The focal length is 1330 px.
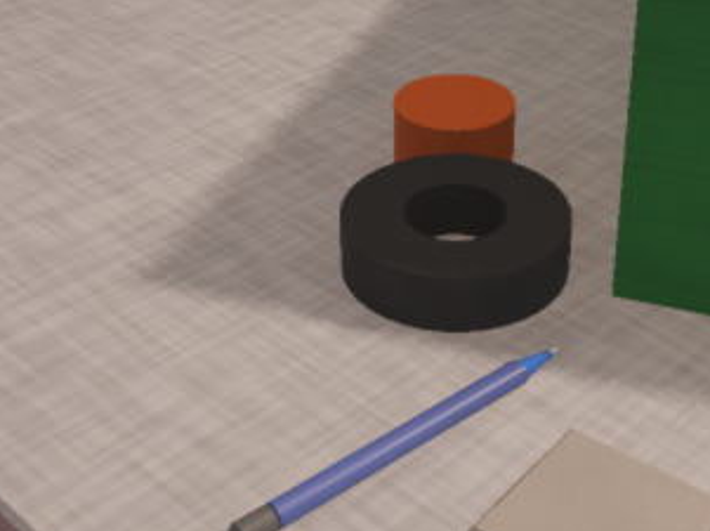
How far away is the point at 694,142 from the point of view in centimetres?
35.9

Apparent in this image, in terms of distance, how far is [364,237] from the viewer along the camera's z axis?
1.290ft

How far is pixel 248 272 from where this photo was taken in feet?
1.357

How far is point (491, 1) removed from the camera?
582 mm

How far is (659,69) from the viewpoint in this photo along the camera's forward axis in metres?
0.352

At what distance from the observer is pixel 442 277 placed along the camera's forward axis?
1.231 feet

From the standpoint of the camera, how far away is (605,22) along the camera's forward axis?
561 millimetres
